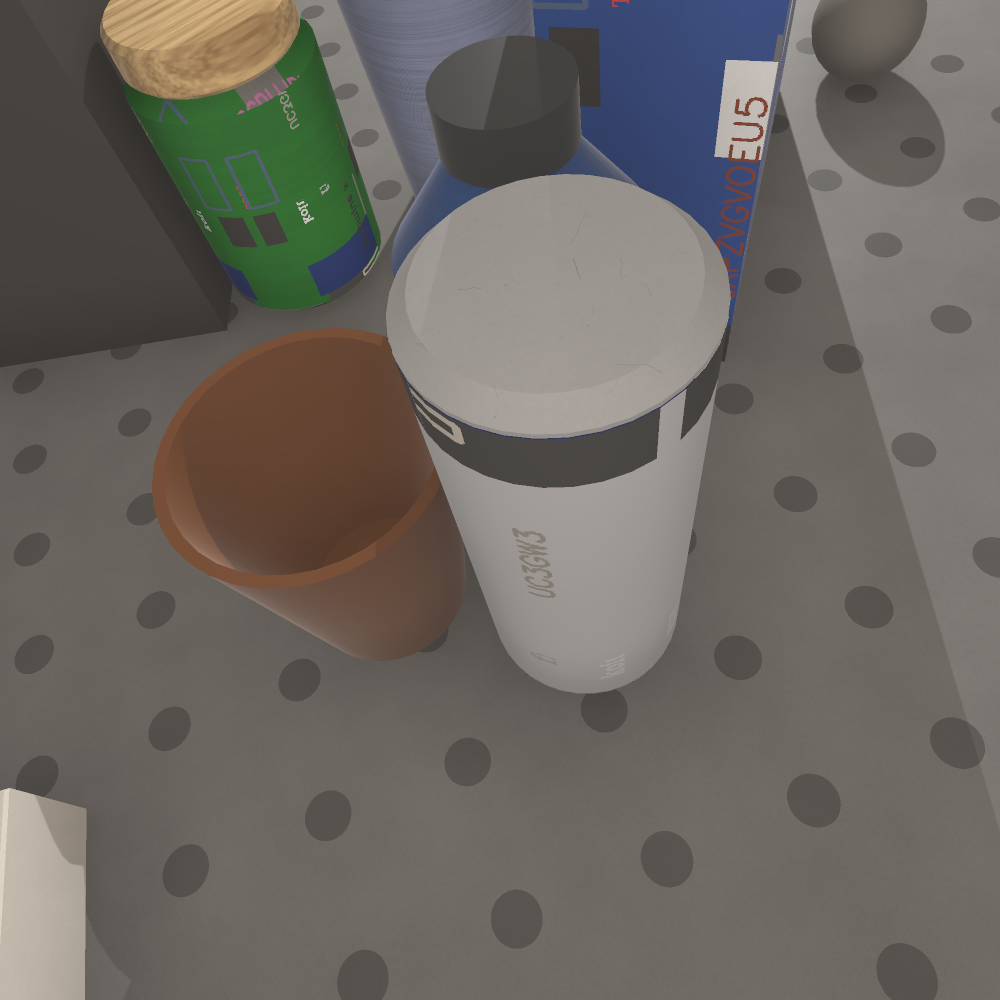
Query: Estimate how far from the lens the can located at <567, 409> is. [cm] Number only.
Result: 10.7
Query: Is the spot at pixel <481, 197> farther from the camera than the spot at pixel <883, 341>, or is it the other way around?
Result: spot at pixel <883, 341>
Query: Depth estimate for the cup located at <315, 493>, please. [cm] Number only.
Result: 23.3
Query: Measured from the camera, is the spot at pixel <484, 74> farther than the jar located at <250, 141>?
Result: no
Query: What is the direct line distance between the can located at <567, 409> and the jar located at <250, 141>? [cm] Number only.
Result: 18.9
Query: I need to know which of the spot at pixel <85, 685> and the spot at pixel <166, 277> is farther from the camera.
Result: spot at pixel <166, 277>
